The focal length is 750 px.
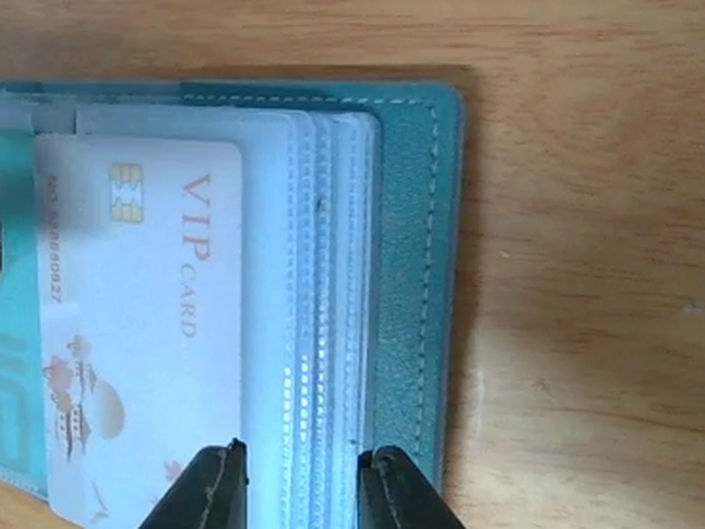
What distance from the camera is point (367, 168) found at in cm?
12.0

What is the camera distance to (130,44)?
153 millimetres

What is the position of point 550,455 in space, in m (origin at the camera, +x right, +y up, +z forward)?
(0.032, -0.031, 0.125)

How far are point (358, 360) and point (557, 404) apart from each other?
0.032m

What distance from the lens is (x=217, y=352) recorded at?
5.36 inches

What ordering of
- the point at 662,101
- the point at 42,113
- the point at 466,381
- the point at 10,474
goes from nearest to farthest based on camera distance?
1. the point at 662,101
2. the point at 466,381
3. the point at 42,113
4. the point at 10,474

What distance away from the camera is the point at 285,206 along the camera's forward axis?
0.411ft

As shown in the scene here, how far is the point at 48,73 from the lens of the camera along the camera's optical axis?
0.166 m

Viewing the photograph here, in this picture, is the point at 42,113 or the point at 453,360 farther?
the point at 42,113

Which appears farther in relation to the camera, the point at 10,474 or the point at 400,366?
the point at 10,474

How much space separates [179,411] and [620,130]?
0.301 feet

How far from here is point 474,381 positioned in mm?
129

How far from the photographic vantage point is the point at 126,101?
14.4cm

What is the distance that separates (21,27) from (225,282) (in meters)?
0.089

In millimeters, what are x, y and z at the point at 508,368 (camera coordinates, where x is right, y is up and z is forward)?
(25, -17, 126)

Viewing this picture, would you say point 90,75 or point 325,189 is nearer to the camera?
point 325,189

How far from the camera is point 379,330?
0.126 meters

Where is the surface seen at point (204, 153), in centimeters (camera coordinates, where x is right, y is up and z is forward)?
(-2.6, 2.0, 13.0)

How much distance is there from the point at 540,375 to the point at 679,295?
2.5 cm

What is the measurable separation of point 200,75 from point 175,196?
0.092 feet

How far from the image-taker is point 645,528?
120mm

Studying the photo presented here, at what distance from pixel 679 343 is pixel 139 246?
9.3 centimetres

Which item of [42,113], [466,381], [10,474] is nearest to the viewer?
[466,381]
